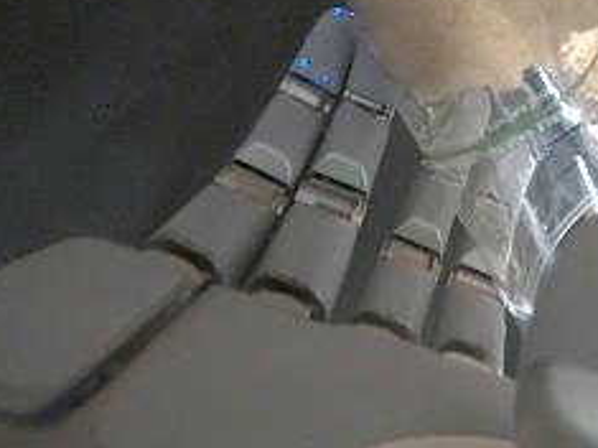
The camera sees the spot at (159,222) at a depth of 42 centimetres.
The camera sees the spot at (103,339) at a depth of 7 centimetres.
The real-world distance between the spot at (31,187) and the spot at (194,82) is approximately 12 centimetres.
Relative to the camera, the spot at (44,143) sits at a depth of 40 centimetres.
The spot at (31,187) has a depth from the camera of 40 centimetres.
